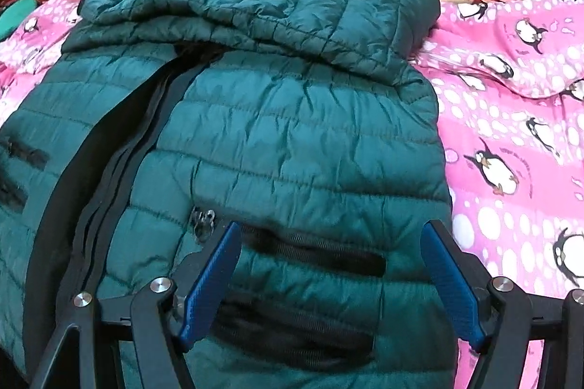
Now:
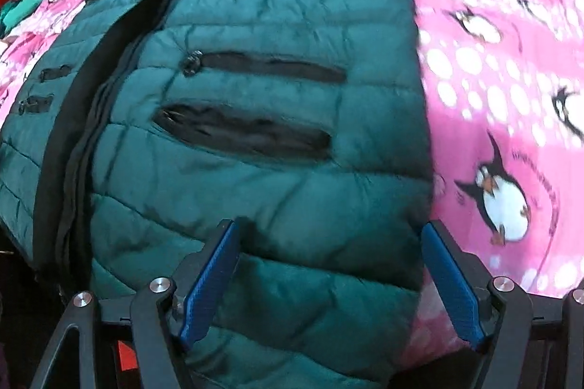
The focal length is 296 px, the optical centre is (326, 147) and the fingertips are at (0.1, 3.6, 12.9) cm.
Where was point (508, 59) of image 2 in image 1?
[522, 213]
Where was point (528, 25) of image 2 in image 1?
[537, 157]
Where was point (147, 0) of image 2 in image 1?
[135, 95]
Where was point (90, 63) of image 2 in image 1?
[69, 175]
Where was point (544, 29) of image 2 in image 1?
[549, 158]
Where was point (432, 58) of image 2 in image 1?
[457, 226]
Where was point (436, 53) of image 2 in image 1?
[461, 219]
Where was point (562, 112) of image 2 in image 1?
[559, 258]
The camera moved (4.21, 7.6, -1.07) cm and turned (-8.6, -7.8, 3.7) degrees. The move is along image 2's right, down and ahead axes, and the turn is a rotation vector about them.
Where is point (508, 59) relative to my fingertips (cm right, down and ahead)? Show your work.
Match in image 1: (522, 213)
Lens distortion: too large to triangulate
Depth by eye ≈ 17.8 cm
Right of the camera ≈ 13.2 cm
Down from the camera ≈ -6.4 cm
From the fingertips = (right, down, depth) - fingertips = (13.2, -6.4, 17.8) - (0.1, 3.6, 12.9) = (13.1, -10.0, 4.9) cm
Would closing now pinch that exact spot? no
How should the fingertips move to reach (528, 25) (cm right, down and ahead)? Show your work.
Match in image 1: (537, 157)
Lens distortion: large, but it mostly cancels out here
Corrected for the turn = (537, 157) rotated by (8.6, 7.8, -3.7) degrees = (606, 94)
Parallax in x = 606 - 528 = 78 px
Pixels from centre = 606 - 326 = 280 px
Depth = (focal length × move right - pixels from centre × move ahead) / parallax = (296 × 4.21 - 280 × (-1.07)) / 78 = (1246.16 - (-299.6)) / 78 = 1545.76 / 78 = 19.8 cm
Right of the camera ≈ 17.8 cm
Down from the camera ≈ -10.7 cm
From the fingertips = (right, down, depth) - fingertips = (17.8, -10.7, 19.8) - (0.1, 3.6, 12.9) = (17.7, -14.3, 6.9) cm
Would closing now pinch that exact spot? no
